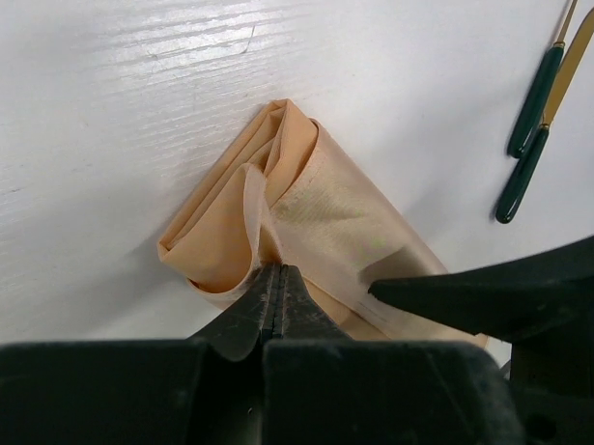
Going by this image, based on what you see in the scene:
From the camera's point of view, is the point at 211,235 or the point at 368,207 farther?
the point at 368,207

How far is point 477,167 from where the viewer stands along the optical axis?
0.269 metres

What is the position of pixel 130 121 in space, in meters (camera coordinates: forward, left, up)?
(0.136, 0.060, 0.037)

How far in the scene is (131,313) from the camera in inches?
6.04

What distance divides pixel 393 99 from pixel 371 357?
0.196 m

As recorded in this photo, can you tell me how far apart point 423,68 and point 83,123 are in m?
0.175

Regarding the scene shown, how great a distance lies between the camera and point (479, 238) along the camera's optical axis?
295mm

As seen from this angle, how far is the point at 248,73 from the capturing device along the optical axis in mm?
157

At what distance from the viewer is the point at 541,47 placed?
10.82 inches

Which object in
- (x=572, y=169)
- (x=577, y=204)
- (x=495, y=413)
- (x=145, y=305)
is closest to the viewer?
(x=495, y=413)

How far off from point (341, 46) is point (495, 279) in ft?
0.412

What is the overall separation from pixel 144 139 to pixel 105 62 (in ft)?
0.091

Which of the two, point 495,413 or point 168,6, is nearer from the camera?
point 495,413

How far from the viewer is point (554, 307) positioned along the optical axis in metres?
0.153

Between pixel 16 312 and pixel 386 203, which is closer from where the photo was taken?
pixel 16 312

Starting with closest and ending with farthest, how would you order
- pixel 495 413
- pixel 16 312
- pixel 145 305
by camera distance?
pixel 495 413 < pixel 16 312 < pixel 145 305

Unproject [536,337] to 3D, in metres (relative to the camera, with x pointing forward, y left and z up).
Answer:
(0.174, -0.112, -0.054)

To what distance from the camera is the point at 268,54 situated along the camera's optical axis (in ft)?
0.523

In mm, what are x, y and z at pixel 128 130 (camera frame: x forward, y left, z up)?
(137, 61, 33)

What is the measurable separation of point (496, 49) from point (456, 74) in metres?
0.044

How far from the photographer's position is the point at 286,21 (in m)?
0.160

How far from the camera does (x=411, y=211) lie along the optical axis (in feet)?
0.785

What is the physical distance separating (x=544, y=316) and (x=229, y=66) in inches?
6.62
